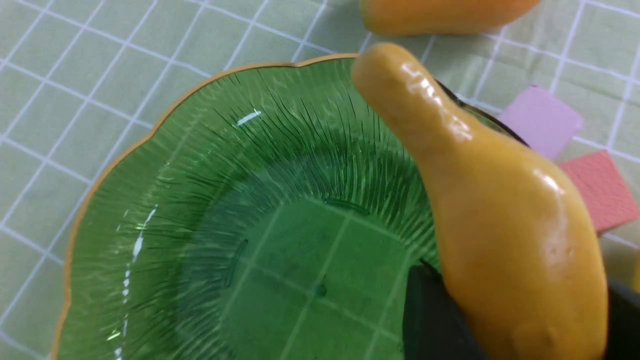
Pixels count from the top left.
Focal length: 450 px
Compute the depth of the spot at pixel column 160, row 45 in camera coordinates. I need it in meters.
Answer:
0.34
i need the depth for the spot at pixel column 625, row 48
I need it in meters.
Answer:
0.28
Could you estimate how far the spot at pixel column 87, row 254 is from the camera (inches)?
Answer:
9
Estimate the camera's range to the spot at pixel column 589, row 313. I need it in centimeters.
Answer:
8
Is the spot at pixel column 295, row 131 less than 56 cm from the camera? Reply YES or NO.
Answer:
YES
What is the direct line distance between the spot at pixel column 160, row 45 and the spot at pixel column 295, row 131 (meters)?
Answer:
0.16
